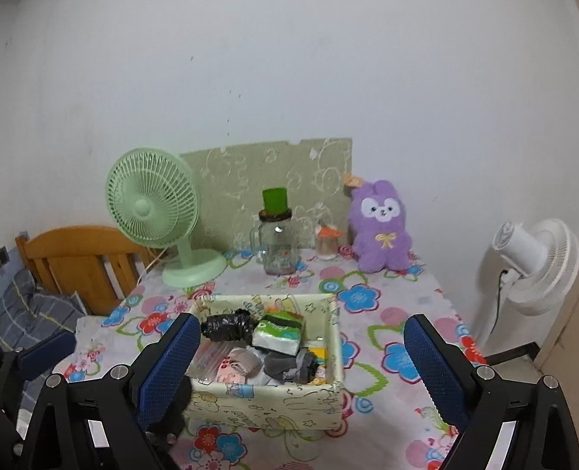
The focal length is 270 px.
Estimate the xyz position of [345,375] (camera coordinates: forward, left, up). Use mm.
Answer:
(319, -75, -191)

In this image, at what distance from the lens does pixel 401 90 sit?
1.757ft

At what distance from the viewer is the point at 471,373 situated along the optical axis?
0.193 feet

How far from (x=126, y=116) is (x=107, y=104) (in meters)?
0.097

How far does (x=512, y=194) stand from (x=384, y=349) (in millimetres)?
667

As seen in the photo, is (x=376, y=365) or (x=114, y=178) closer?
(x=376, y=365)

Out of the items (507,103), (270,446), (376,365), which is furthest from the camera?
(507,103)

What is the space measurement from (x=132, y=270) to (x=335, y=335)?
29.80 inches

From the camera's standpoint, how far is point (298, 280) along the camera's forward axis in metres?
0.563

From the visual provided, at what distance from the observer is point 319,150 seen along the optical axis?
2.023 feet

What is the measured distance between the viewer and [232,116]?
59.6cm

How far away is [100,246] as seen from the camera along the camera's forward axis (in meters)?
0.730

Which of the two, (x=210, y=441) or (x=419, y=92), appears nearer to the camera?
(x=210, y=441)

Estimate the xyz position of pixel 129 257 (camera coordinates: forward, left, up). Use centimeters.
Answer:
(75.0, 52.6, -7.0)

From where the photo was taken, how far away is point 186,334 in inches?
3.73

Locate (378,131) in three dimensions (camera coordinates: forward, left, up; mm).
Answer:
(584, -213, 252)

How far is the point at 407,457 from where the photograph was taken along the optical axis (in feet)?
0.617

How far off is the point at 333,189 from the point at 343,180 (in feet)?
0.112

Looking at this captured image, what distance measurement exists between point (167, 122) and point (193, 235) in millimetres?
326

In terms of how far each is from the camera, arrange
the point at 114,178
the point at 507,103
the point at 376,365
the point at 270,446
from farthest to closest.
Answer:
the point at 507,103 → the point at 114,178 → the point at 376,365 → the point at 270,446

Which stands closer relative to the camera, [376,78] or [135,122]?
[376,78]

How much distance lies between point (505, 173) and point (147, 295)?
3.342 ft

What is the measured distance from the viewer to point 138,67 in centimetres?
54.0
